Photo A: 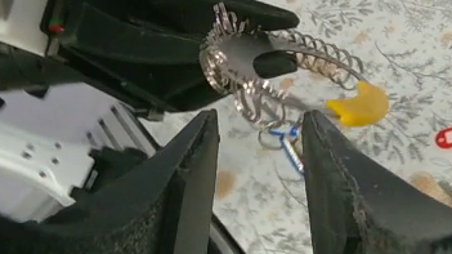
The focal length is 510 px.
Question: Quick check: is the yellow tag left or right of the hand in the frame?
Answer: right

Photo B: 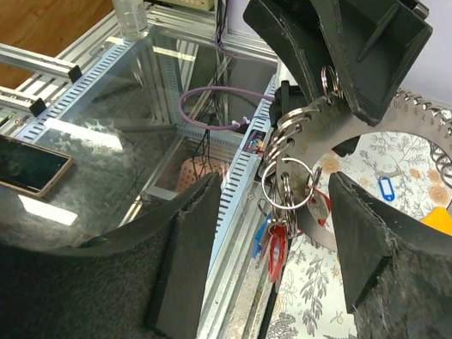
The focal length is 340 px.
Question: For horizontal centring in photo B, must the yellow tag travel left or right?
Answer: left

